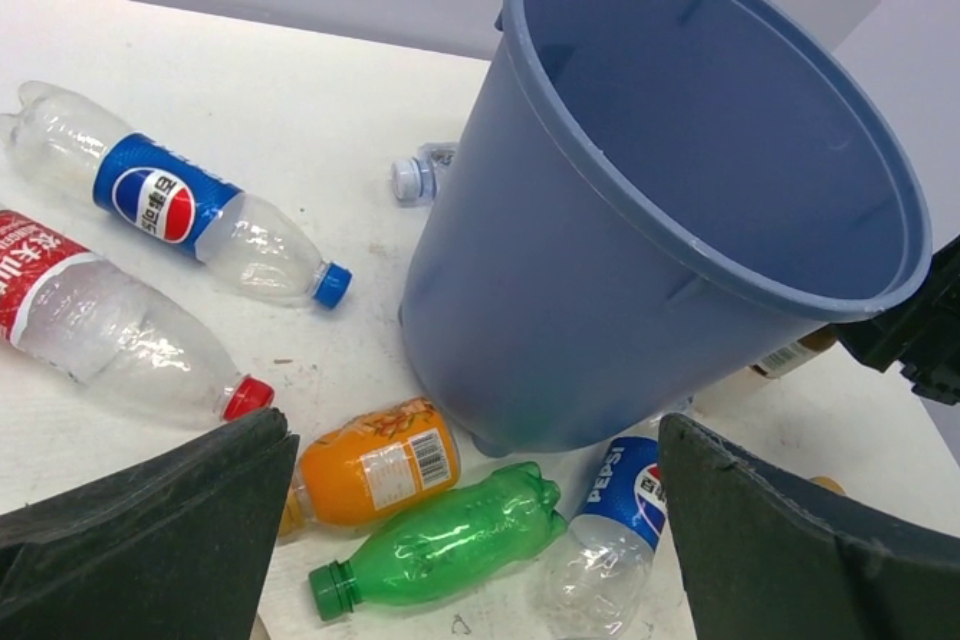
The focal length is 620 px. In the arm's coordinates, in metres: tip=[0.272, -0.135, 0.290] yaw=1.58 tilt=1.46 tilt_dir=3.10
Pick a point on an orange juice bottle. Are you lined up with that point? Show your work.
Orange juice bottle: at (380, 463)
Going straight down, the gripper lands at: (291, 609)
Error right in the image: about 0.029 m
Error up in the image: about 0.074 m
Image right, in the arm's axes = (cos(yaw), sin(yaw)) = (cos(1.58), sin(1.58)) = (-0.009, 1.000)
Image up, in the arm's axes = (-sin(yaw), cos(yaw)) = (-1.000, -0.009)
Move = error right * image right + error up * image up = 0.029 * (-0.009, 1.000) + 0.074 * (-1.000, -0.009) = (-0.074, 0.028) m
Goal = tip + move = (0.272, -0.135) + (-0.074, 0.028) = (0.198, -0.107) m
Length of the move = sqrt((-0.074)^2 + 0.028^2) = 0.079 m
Lined up (within 0.02 m)? 0.079 >= 0.02, so no
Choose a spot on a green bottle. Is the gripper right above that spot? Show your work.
Green bottle: at (489, 524)
Going straight down, the gripper lands at: (291, 609)
Error right in the image: about 0.101 m
Error up in the image: about 0.049 m
Image right, in the arm's axes = (cos(yaw), sin(yaw)) = (cos(1.58), sin(1.58)) = (-0.009, 1.000)
Image up, in the arm's axes = (-sin(yaw), cos(yaw)) = (-1.000, -0.009)
Move = error right * image right + error up * image up = 0.101 * (-0.009, 1.000) + 0.049 * (-1.000, -0.009) = (-0.050, 0.101) m
Goal = tip + move = (0.272, -0.135) + (-0.050, 0.101) = (0.222, -0.034) m
Length of the move = sqrt((-0.050)^2 + 0.101^2) = 0.113 m
Lined up (within 0.02 m)? 0.113 >= 0.02, so no
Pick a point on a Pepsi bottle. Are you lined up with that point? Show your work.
Pepsi bottle: at (75, 147)
Going straight down, the gripper lands at: (291, 609)
Error right in the image: about -0.189 m
Error up in the image: about 0.250 m
Image right, in the arm's axes = (cos(yaw), sin(yaw)) = (cos(1.58), sin(1.58)) = (-0.009, 1.000)
Image up, in the arm's axes = (-sin(yaw), cos(yaw)) = (-1.000, -0.009)
Move = error right * image right + error up * image up = -0.189 * (-0.009, 1.000) + 0.250 * (-1.000, -0.009) = (-0.248, -0.191) m
Goal = tip + move = (0.272, -0.135) + (-0.248, -0.191) = (0.024, -0.326) m
Length of the move = sqrt((-0.248)^2 + (-0.191)^2) = 0.313 m
Lined up (within 0.02 m)? 0.313 >= 0.02, so no
